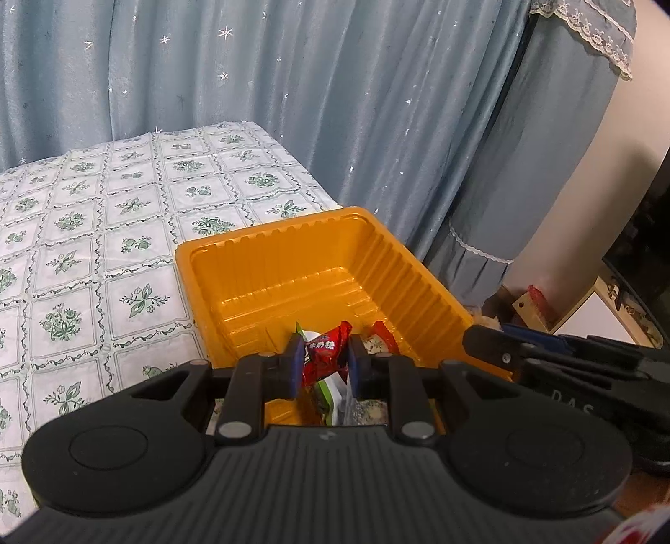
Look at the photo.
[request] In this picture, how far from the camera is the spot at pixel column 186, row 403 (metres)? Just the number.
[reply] 0.068
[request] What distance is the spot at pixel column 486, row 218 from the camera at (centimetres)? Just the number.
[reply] 108.1
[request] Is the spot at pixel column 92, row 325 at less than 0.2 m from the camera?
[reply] No
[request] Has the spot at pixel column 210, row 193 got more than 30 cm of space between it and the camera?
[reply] Yes
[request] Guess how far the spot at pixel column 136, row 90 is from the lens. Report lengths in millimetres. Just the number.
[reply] 494
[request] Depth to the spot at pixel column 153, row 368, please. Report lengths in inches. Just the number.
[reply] 9.1
